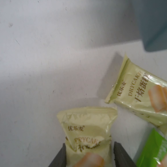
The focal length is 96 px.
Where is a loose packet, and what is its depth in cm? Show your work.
Position in the image: (146, 95)
Endpoints: (136, 115), (157, 77)
Size in the image = sqrt((157 - 136)^2 + (115 - 77)^2) = 43 px
Actual size: about 4.5 cm
Depth = focal length * actual size / size in the image = 96 * 4.5 / 43 = 10.0 cm
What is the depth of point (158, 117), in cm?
10.1
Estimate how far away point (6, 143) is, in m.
0.104
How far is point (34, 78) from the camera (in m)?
0.117
